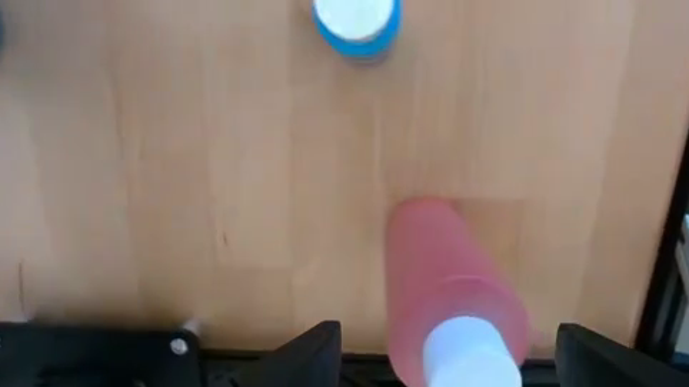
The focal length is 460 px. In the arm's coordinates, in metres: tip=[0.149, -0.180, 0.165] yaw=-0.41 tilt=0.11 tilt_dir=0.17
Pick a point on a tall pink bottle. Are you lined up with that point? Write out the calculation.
Tall pink bottle: pixel (450, 322)
Going straight down, the gripper lands at: (418, 269)
Error right in the image ~ 0.007 m
Error up in the image ~ -0.010 m
Image right, in the arm's axes = (cos(yaw), sin(yaw)) = (cos(-0.41), sin(-0.41)) = (0.917, -0.399)
Image up, in the arm's axes = (-sin(yaw), cos(yaw)) = (0.399, 0.917)
Move = error right * image right + error up * image up = 0.007 * (0.917, -0.399) + (-0.010) * (0.399, 0.917) = (0.002, -0.012) m
Target = tip + move = (0.149, -0.180) + (0.002, -0.012) = (0.151, -0.192) m
Distance to move = sqrt(0.002**2 + (-0.012)**2) = 0.012 m
Lined up (within 0.02 m)? 0.012 < 0.02, so yes
